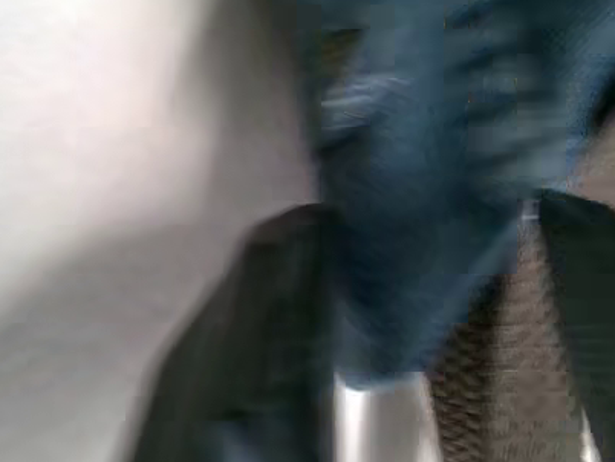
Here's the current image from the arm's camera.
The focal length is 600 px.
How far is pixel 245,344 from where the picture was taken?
roughly 6.6 cm
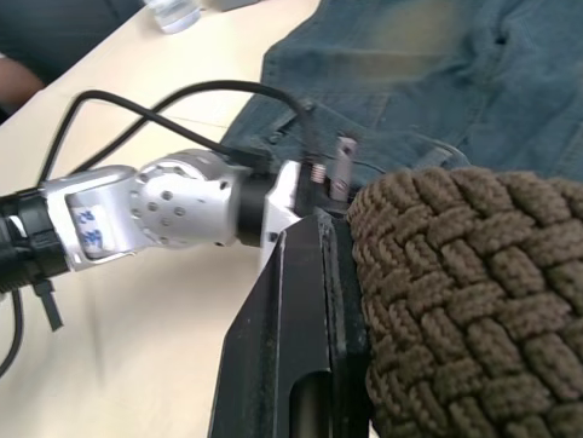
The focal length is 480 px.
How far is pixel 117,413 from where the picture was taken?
roughly 33.1 cm
